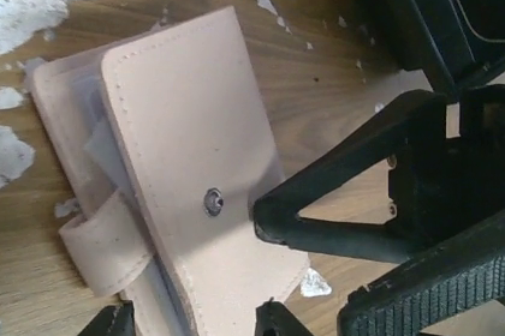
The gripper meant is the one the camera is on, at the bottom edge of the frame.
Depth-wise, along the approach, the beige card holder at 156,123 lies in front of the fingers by 4.8 centimetres.
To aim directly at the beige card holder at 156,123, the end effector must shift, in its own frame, up.
